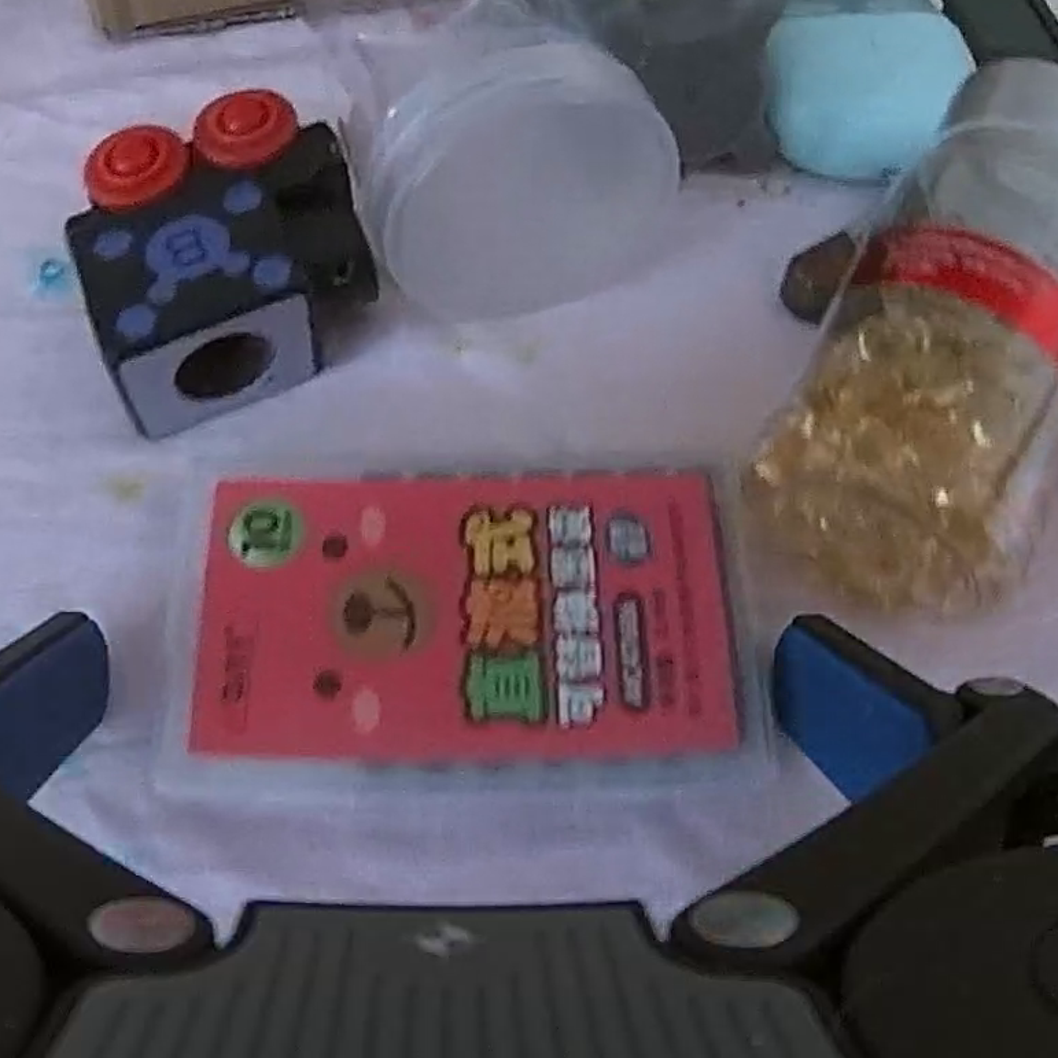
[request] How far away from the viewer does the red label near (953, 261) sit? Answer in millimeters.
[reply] around 133 millimeters
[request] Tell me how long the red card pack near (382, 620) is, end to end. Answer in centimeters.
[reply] around 7.8 centimeters
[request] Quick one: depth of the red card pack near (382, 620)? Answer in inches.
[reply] around 5.6 inches
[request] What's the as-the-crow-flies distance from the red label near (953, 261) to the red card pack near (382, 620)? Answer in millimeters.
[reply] around 97 millimeters
